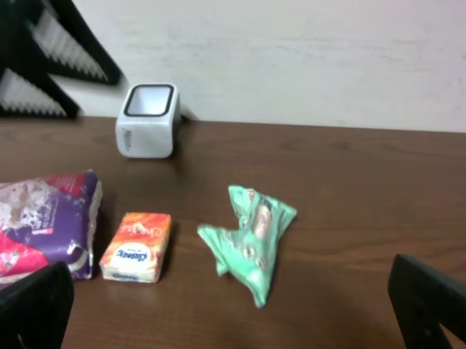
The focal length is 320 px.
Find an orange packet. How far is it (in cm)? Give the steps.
Position in the image: (132, 260)
Opposite edges: (111, 243), (165, 250)
Apparent span = √((165 − 111)² + (250 − 243)²) = 54 px
Real span ≈ 5.1 cm
Distance from the camera = focal length × real span ÷ apparent span = 320 × 5.1 ÷ 54 = 30.2 cm
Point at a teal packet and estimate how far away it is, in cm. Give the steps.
Position in the image: (244, 247)
Opposite edges: (198, 228), (275, 255)
Apparent span = √((275 − 198)² + (255 − 228)²) = 82 px
Real span ≈ 7.5 cm
Distance from the camera = focal length × real span ÷ apparent span = 320 × 7.5 ÷ 82 = 29.3 cm
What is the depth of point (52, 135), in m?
0.575
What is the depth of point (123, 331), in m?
0.255
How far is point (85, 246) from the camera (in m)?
0.282
